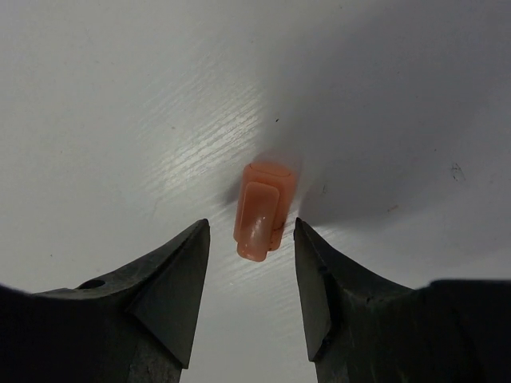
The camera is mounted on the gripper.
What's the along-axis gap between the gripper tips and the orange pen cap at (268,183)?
0.9 centimetres

